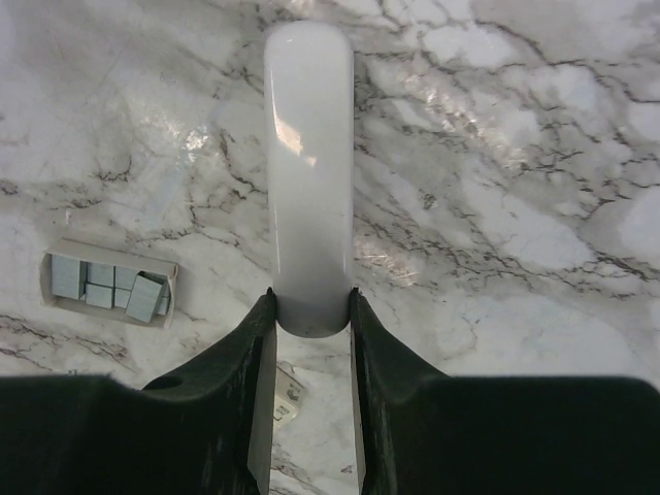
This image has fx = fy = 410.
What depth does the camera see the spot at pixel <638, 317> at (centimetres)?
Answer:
20.9 cm.
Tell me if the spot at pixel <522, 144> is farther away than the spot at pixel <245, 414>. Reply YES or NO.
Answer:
YES.
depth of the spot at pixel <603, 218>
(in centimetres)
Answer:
18.4 cm.
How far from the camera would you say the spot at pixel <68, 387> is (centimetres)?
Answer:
3.4 cm.
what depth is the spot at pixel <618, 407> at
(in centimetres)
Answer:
3.2 cm.
